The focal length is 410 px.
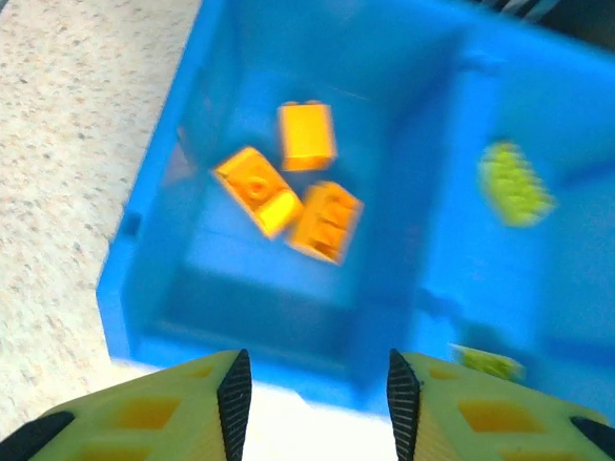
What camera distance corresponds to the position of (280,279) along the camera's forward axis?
0.295 m

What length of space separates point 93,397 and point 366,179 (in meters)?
0.270

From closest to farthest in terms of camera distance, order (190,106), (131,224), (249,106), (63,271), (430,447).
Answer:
(430,447) → (131,224) → (190,106) → (63,271) → (249,106)

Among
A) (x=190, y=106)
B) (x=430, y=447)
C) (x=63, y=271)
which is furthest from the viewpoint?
(x=63, y=271)

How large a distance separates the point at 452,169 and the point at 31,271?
274 mm

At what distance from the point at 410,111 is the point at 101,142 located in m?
0.223

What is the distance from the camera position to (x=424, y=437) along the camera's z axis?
0.068m

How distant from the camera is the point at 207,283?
28.6 centimetres

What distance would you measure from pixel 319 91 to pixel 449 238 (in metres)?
0.176

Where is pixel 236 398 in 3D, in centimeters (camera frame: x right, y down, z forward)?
(-1.4, 3.3, 8.1)

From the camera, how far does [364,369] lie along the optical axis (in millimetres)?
241

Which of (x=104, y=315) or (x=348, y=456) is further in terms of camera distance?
(x=348, y=456)

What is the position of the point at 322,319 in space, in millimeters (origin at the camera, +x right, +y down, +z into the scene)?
(11, 64, 295)

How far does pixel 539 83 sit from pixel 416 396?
256 millimetres

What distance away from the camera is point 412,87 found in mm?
287

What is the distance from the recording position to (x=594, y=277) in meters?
0.282

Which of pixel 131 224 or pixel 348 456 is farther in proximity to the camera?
pixel 348 456

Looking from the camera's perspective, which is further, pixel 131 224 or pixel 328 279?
pixel 328 279

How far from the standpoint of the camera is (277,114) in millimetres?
314

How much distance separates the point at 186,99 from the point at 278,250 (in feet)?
0.436

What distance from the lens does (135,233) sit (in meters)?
0.181

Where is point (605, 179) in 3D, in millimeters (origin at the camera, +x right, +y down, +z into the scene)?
(220, -38, 295)

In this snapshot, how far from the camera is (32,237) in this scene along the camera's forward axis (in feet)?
0.911
